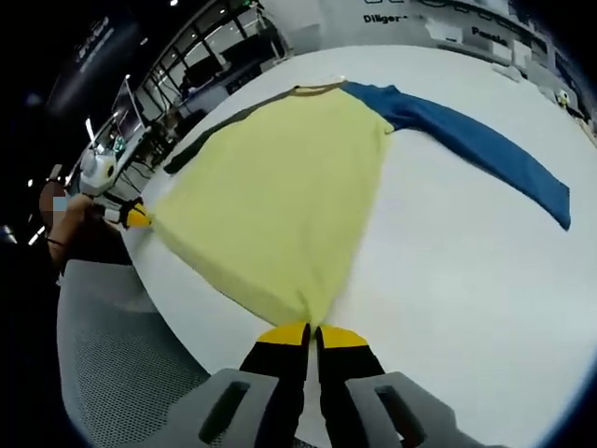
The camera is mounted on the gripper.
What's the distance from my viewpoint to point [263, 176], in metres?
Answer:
0.232 m
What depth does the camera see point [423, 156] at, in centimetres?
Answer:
17.6 cm
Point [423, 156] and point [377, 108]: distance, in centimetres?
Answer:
11.9 cm
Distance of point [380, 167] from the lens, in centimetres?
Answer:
18.3 cm
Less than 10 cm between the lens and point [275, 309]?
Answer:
no
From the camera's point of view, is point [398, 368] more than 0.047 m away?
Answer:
yes
